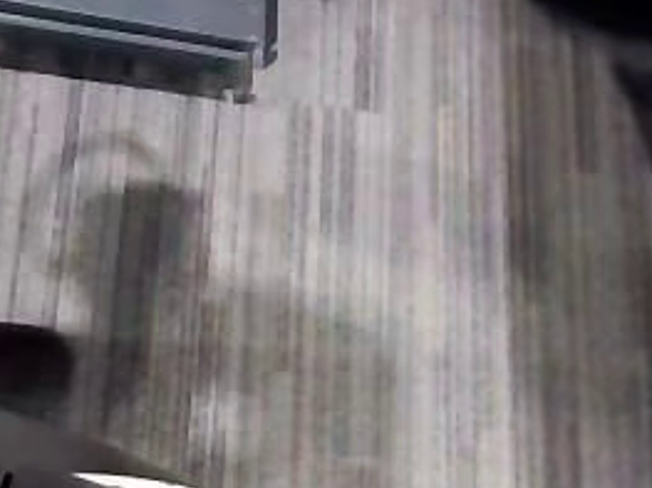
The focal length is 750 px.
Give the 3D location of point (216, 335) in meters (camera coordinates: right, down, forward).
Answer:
(-0.088, 0.074, 0.620)

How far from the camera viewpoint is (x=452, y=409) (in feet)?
2.278

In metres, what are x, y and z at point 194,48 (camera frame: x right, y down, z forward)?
(-0.087, -0.132, 0.497)

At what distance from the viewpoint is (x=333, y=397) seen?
654mm

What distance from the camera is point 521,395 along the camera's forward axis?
0.721 metres

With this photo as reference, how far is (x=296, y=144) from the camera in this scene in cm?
65.9

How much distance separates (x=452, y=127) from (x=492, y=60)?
3.29 inches

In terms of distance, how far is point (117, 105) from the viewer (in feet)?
1.966

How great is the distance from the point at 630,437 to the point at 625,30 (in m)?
0.744

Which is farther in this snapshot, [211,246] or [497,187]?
[497,187]

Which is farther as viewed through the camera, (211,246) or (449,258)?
(449,258)

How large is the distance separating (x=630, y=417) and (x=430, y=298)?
0.729ft

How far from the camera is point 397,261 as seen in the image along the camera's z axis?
27.05 inches

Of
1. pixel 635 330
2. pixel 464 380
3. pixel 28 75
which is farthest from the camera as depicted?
pixel 635 330

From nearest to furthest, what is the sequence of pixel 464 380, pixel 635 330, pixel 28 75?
pixel 28 75, pixel 464 380, pixel 635 330

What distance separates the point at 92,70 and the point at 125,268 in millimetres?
164

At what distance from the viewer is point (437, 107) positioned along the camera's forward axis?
0.716 metres

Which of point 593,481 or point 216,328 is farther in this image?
point 593,481

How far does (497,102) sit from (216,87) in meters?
0.275

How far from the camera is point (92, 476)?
0.618 ft

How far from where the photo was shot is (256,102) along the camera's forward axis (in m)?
0.648

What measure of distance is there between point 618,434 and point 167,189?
46.5 cm

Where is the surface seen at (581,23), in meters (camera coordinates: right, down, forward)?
(0.028, -0.024, 0.085)
